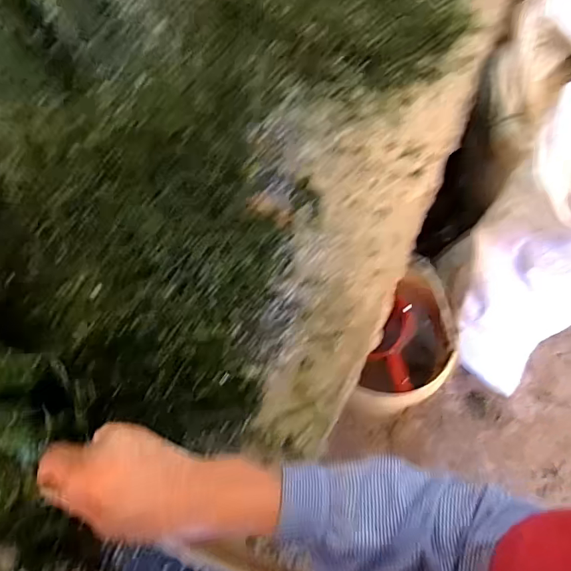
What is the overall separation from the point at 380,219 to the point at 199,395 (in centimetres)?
32.8

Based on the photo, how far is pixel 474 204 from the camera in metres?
1.158

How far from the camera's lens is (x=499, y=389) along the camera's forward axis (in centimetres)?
126.8

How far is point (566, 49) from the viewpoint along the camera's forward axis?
3.269 ft

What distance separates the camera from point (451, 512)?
0.296 m

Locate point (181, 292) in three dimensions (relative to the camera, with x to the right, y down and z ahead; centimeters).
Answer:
(-12.4, 0.9, 56.6)

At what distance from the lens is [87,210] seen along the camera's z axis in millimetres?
573

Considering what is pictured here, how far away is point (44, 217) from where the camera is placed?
0.569m

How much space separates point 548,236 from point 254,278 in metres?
0.503

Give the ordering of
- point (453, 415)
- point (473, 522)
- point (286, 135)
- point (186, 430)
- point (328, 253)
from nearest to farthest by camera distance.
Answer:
point (473, 522) < point (186, 430) < point (328, 253) < point (286, 135) < point (453, 415)

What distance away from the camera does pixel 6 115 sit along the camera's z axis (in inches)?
25.69

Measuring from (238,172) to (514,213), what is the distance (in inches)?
18.79

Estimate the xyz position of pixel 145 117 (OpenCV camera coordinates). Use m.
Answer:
(-0.207, -0.249, 0.727)

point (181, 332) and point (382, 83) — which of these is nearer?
point (181, 332)

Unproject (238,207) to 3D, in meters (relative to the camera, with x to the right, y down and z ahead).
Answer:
(-0.062, -0.104, 0.643)

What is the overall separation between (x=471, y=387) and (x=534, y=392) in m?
0.226

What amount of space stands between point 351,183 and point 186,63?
33.3cm

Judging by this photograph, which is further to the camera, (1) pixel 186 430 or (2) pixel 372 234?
(2) pixel 372 234

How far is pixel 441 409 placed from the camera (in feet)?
4.087

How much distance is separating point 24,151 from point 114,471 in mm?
541

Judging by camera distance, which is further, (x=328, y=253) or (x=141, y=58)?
(x=141, y=58)

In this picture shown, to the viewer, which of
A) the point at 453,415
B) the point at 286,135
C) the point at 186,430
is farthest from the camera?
the point at 453,415

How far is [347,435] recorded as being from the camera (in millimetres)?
1268
